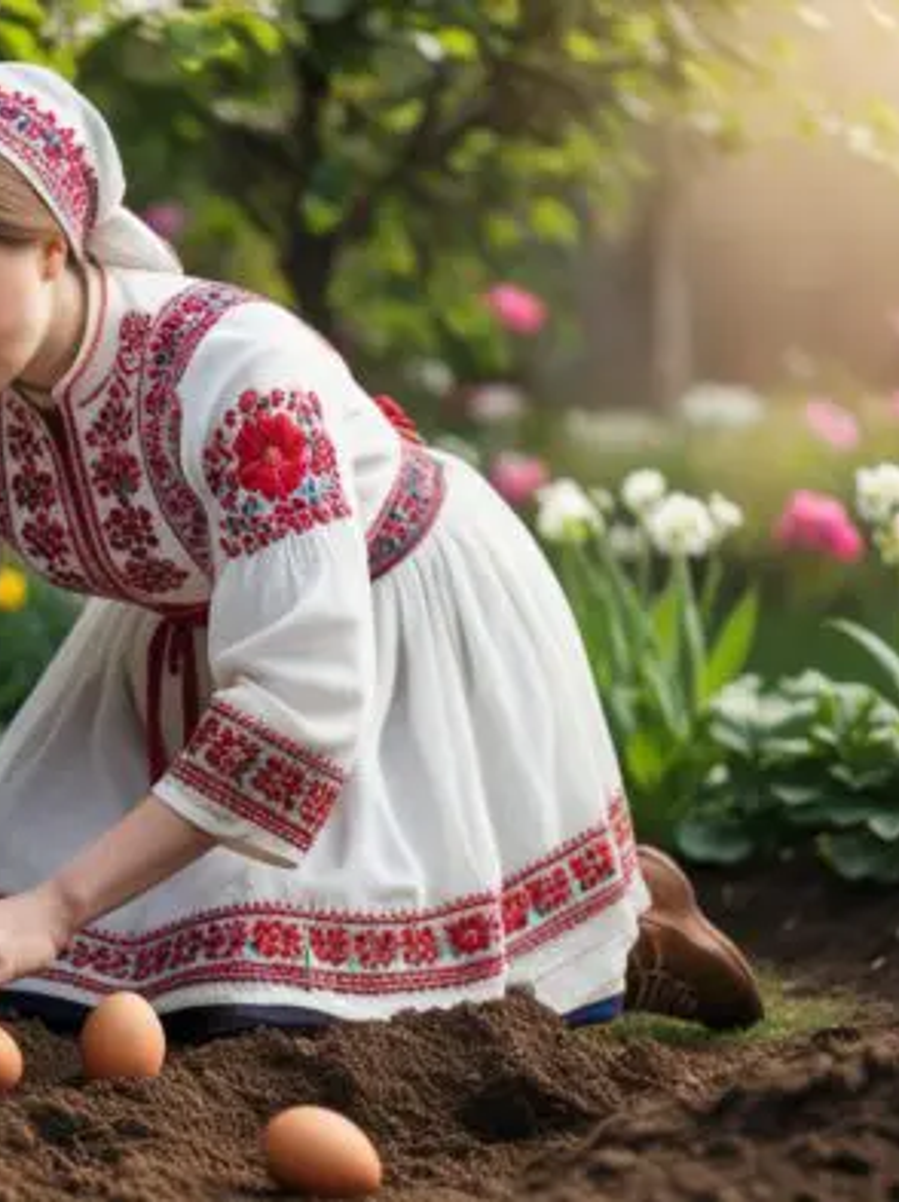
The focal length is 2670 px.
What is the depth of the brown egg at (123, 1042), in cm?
300.2
